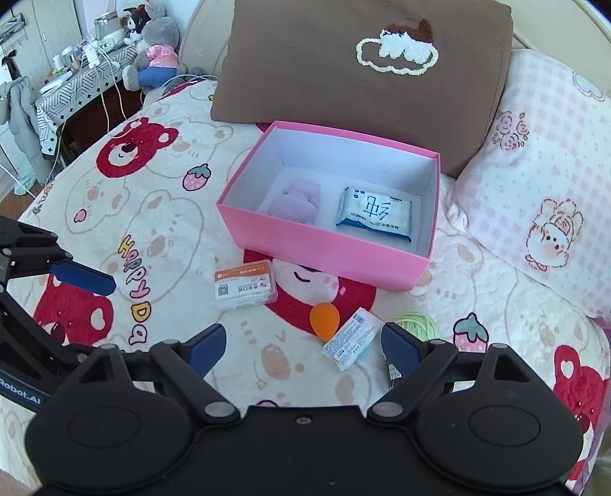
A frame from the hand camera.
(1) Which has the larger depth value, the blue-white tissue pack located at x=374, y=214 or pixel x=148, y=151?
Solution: Pixel x=148, y=151.
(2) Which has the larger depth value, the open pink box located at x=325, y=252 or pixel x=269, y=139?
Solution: Pixel x=269, y=139.
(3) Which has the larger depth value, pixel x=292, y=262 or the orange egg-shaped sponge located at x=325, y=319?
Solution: Pixel x=292, y=262.
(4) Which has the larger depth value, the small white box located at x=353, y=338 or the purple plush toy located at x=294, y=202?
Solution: The purple plush toy.
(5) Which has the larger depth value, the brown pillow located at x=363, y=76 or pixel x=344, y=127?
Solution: Pixel x=344, y=127.
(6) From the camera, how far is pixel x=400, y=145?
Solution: 40.6 centimetres.
